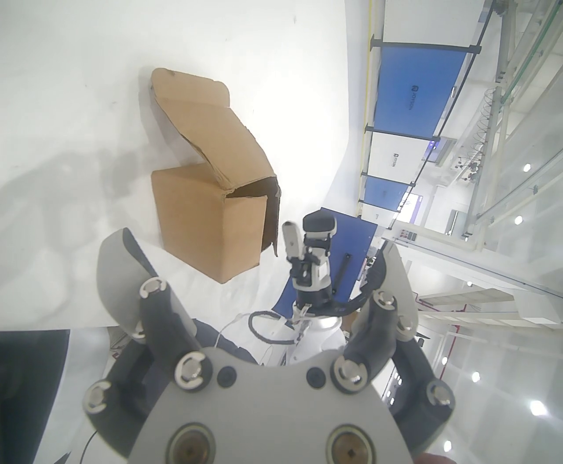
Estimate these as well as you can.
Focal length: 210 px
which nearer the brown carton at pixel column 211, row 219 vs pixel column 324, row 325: the brown carton at pixel column 211, row 219
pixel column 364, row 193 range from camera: 500.7 cm
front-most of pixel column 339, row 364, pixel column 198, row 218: pixel column 339, row 364
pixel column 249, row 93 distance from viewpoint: 24.2 cm
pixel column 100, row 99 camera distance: 12.8 cm
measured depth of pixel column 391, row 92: 285.6 cm
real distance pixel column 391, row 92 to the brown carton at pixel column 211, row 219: 374.3 cm
